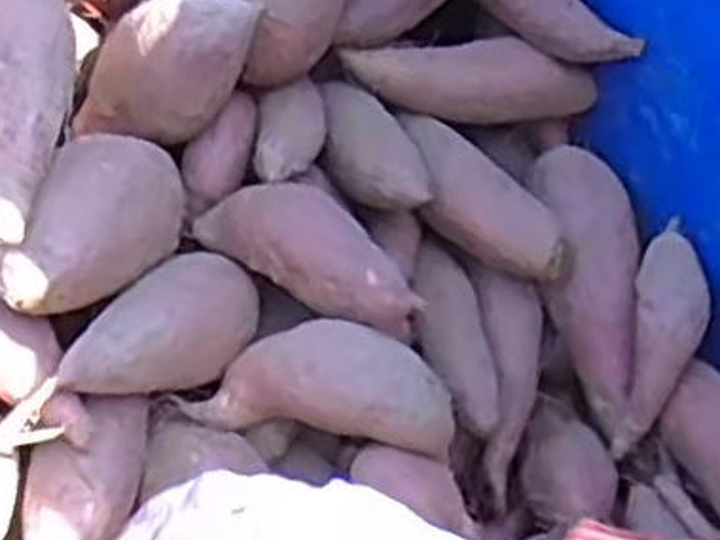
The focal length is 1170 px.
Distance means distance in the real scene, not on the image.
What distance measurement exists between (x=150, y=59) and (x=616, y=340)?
0.988ft

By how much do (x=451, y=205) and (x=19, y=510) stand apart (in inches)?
11.00

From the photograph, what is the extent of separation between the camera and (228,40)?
0.590 metres

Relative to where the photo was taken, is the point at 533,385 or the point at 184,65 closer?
the point at 184,65

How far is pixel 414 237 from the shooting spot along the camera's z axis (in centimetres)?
68.4

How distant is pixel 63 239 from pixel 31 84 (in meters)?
0.074

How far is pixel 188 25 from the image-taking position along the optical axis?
1.915 ft

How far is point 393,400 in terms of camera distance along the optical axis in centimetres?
57.7

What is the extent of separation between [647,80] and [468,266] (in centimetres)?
15.1

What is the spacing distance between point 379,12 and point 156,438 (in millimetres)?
273

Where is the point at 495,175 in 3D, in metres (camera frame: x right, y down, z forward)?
(0.079, -0.056, 0.684)

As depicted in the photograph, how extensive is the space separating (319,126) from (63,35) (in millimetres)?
161

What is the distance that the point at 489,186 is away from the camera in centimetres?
67.4

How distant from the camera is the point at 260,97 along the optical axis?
67.0 centimetres

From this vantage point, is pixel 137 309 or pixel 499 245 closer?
pixel 137 309

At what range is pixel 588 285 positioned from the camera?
670 mm

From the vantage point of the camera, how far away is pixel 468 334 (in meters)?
0.686

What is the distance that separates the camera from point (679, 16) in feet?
2.105

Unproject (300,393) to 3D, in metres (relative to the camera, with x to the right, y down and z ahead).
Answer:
(-0.030, 0.061, 0.585)

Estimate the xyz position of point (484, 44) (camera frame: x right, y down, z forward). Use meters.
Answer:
(0.076, -0.138, 0.712)
